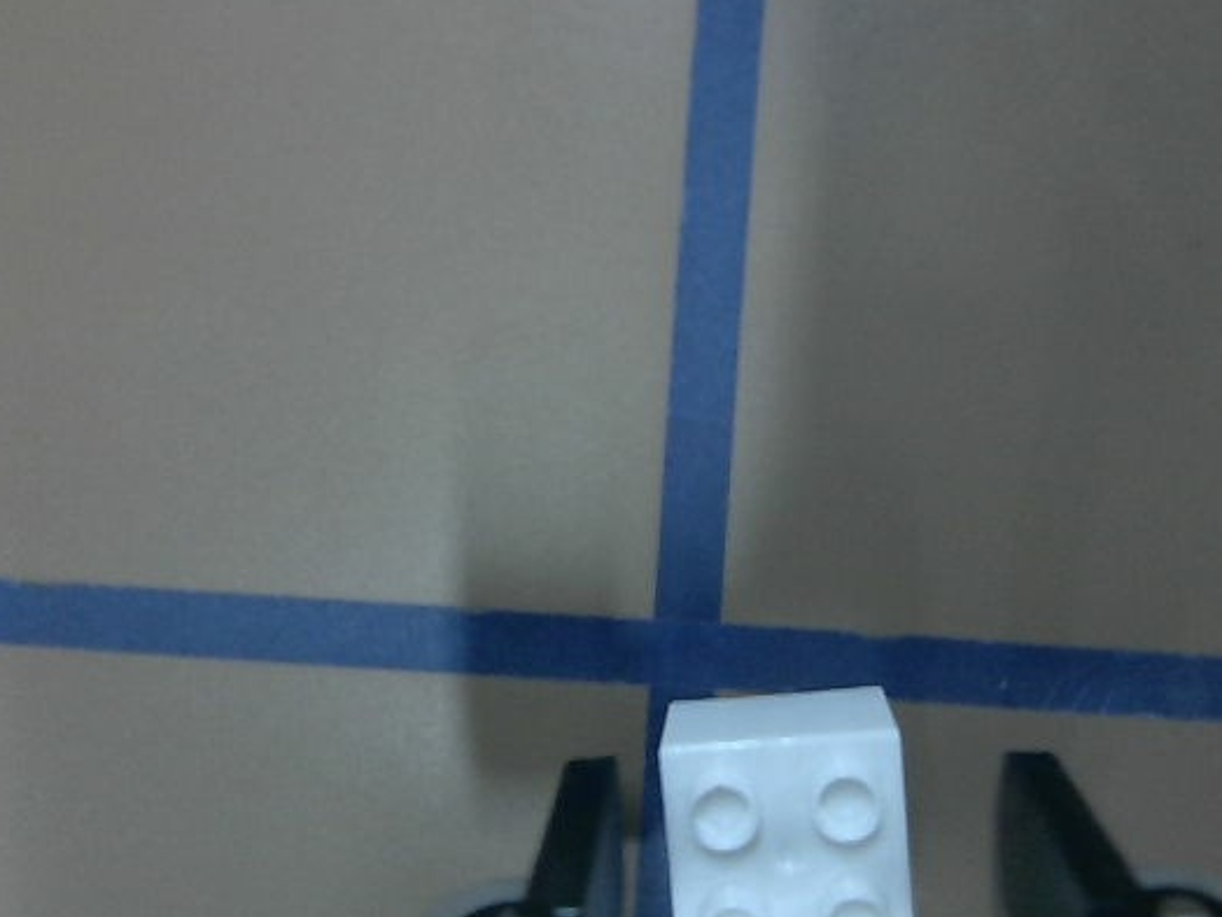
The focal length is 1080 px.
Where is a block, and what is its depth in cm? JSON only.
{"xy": [782, 787], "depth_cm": 14.6}
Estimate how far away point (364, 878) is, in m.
0.17
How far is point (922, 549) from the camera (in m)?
0.16
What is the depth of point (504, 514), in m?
0.17
